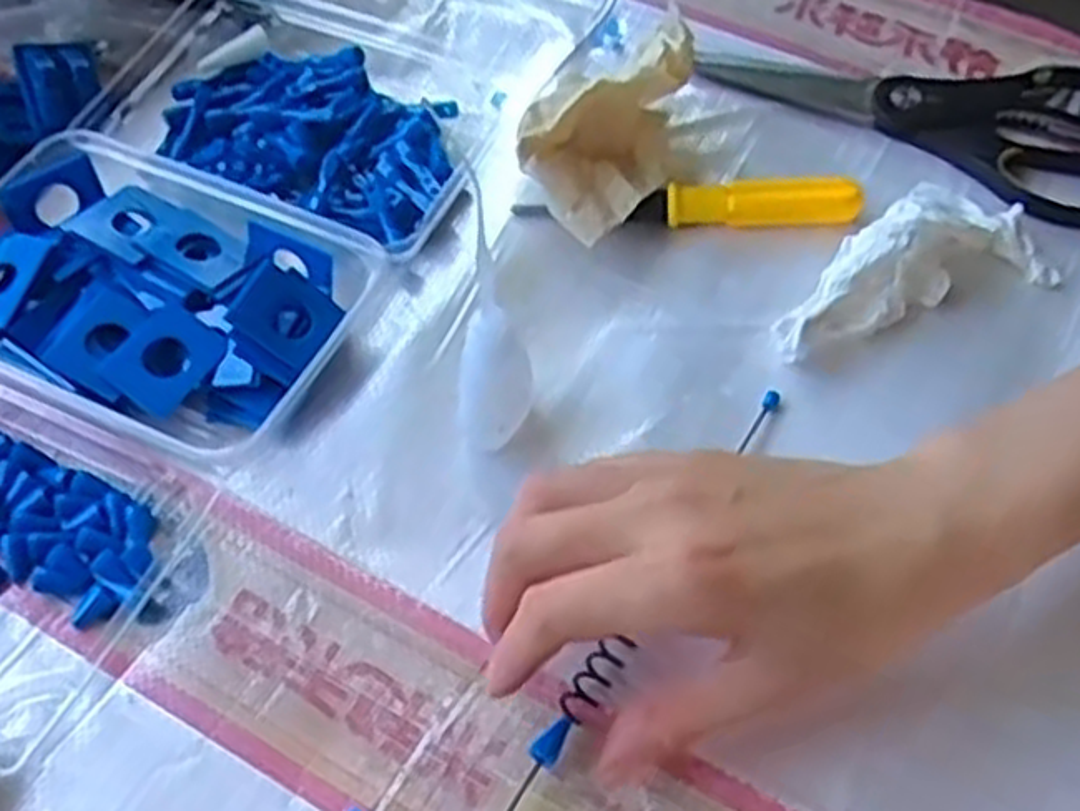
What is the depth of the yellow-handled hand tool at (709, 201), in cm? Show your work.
Edge pixels: (511, 207), (863, 205)
Real span across the view: about 14.8 cm
Span in pixels = sqrt((863 - 511)^2 + (207 - 205)^2) = 352 px
Focal length: about 1130 px
Depth = focal length * real span / span in pixels = 1130 * 14.8 / 352 = 47.5 cm
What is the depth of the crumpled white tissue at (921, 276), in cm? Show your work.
Edge pixels: (772, 340), (1048, 261)
Real span across the view: about 11.2 cm
Span in pixels = sqrt((1048 - 772)^2 + (340 - 261)^2) = 287 px
Depth = focal length * real span / span in pixels = 1130 * 11.2 / 287 = 44.1 cm
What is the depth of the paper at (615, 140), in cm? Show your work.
Edge pixels: (519, 165), (693, 52)
Real span across the view: about 8.8 cm
Span in pixels = sqrt((693 - 519)^2 + (165 - 52)^2) = 207 px
Depth = focal length * real span / span in pixels = 1130 * 8.8 / 207 = 48.0 cm
